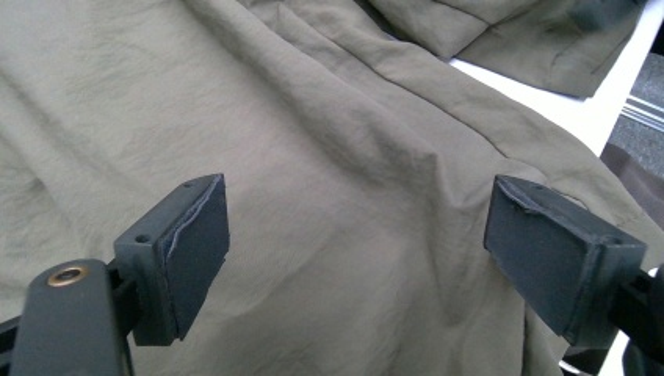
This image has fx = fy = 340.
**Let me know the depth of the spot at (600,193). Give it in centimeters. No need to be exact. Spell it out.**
Thirteen centimetres

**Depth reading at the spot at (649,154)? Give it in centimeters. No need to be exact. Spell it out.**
Eighty-one centimetres

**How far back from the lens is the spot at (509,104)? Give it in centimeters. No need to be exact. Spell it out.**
Sixteen centimetres

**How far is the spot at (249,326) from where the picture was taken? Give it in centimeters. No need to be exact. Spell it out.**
Thirteen centimetres

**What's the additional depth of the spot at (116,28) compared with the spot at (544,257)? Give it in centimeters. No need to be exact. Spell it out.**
Thirteen centimetres

